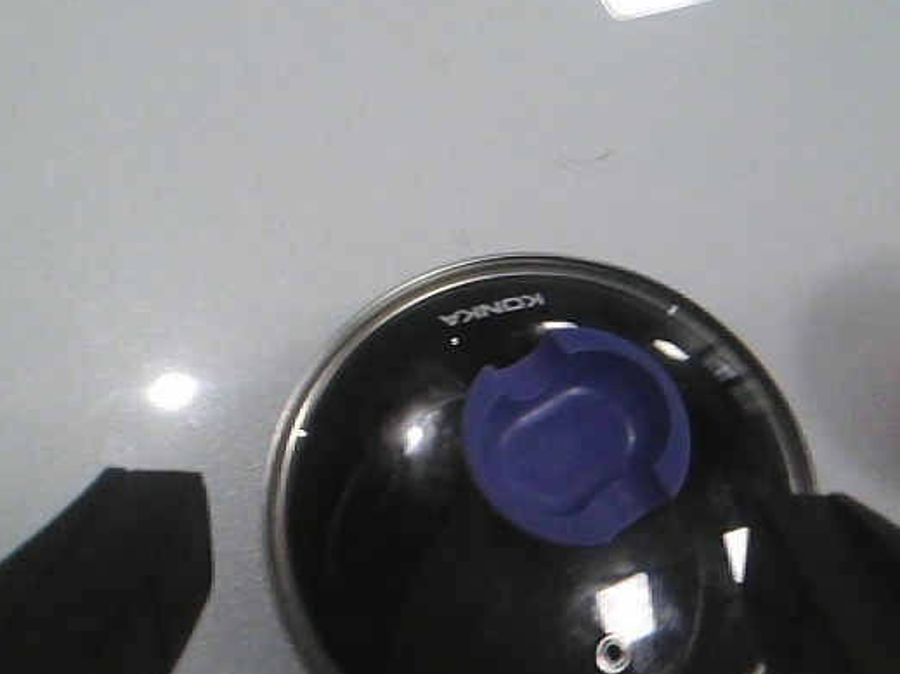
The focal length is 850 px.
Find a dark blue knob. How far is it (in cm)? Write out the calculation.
Position in the image: (578, 437)
Endpoints: (482, 490), (673, 384)
Span in pixels = sqrt((673 - 482)**2 + (490 - 384)**2) = 218 px
Real span ~ 6.1 cm
Depth = focal length * real span / span in pixels = 850 * 6.1 / 218 = 23.8 cm
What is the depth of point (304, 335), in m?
0.385
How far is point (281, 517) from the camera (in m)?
0.256
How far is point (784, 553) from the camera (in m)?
0.093
